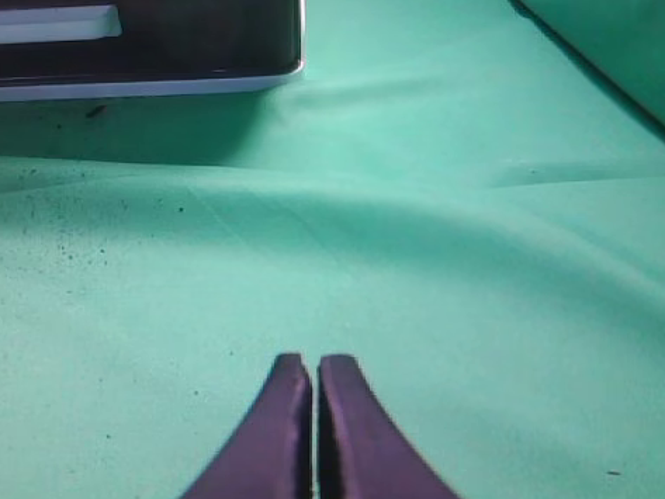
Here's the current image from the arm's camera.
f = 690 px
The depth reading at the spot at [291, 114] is 18 in.
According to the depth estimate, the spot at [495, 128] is 17 in from the camera.
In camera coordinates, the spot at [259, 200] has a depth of 14 in.
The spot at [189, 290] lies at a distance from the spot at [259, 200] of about 3 in.
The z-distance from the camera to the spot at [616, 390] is 11 in.
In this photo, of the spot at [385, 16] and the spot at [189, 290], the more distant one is the spot at [385, 16].
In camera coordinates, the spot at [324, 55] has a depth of 20 in.
